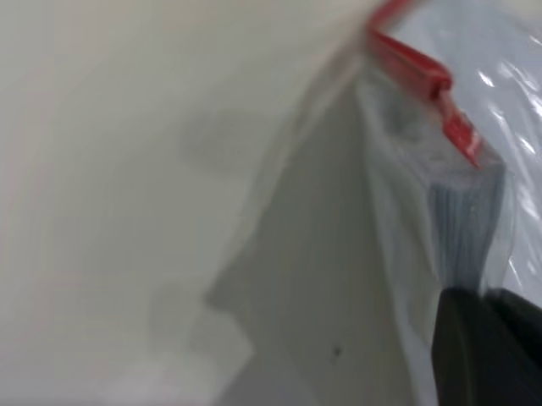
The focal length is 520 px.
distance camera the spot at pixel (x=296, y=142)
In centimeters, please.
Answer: 26.6 cm
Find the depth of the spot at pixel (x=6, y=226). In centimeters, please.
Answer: 20.7 cm
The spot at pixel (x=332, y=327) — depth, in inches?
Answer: 9.1 in
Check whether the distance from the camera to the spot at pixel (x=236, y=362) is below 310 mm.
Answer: yes
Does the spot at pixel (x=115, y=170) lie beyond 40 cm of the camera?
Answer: no
